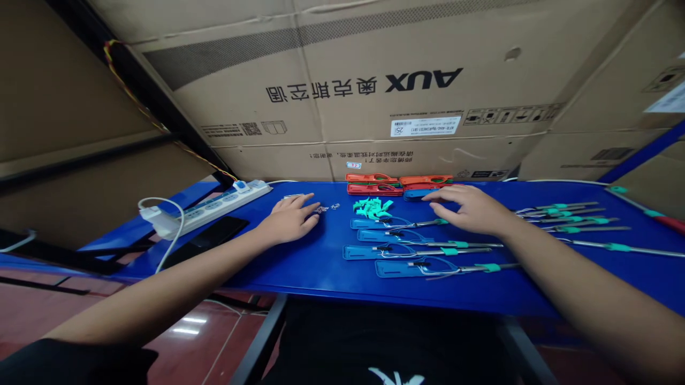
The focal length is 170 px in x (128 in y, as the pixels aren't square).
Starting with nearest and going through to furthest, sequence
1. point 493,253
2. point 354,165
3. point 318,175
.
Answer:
point 493,253
point 354,165
point 318,175

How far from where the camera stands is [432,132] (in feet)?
1.307

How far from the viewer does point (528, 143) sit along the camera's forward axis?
1.356 feet

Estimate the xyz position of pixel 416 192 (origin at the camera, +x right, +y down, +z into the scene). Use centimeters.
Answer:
(17.9, -0.1, 44.7)

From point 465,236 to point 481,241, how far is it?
0.028 metres

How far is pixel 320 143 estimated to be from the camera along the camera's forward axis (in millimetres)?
459

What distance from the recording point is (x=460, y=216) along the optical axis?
0.896 ft

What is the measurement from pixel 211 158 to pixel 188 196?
0.224 meters

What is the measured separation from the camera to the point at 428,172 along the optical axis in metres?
0.505

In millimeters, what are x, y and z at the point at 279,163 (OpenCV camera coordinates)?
(-217, -121, 541)

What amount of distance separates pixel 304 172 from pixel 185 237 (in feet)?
1.188

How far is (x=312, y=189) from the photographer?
1.804 feet

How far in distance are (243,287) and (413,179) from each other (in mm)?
495

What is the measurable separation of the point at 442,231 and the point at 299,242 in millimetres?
300

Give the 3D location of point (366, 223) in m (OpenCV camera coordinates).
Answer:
(0.042, 0.093, 0.389)

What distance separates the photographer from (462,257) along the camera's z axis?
0.304m

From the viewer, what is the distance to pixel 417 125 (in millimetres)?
390

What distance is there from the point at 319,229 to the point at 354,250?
10.6cm

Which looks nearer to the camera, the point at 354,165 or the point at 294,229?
the point at 294,229

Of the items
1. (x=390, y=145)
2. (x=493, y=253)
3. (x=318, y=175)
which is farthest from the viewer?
(x=318, y=175)

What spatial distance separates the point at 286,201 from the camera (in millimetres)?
377

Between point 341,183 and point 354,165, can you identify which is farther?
point 341,183
